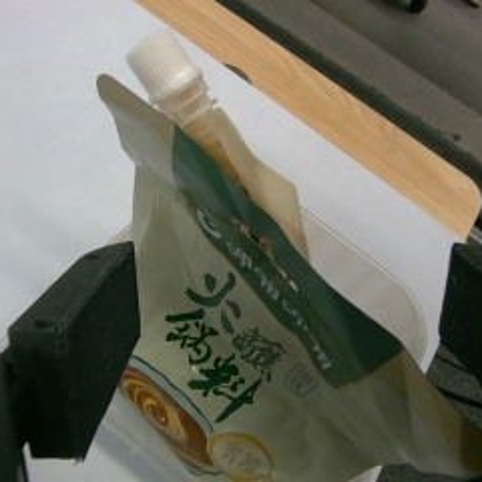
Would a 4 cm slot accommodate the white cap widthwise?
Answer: yes
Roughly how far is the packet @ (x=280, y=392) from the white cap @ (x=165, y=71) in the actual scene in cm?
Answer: 11.4 cm
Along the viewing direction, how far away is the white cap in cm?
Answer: 13.0 cm
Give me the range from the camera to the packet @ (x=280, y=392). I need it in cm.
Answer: 15.6 cm
